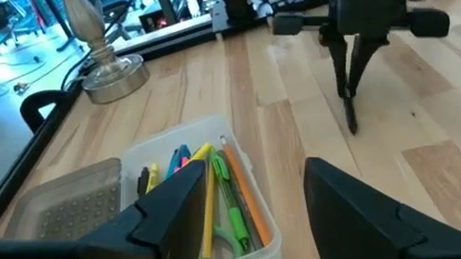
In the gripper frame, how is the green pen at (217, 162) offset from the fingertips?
Shift 1.8 cm left, 12.5 cm down and 25.0 cm forward.
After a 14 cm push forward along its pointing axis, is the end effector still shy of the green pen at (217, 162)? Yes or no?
Yes.
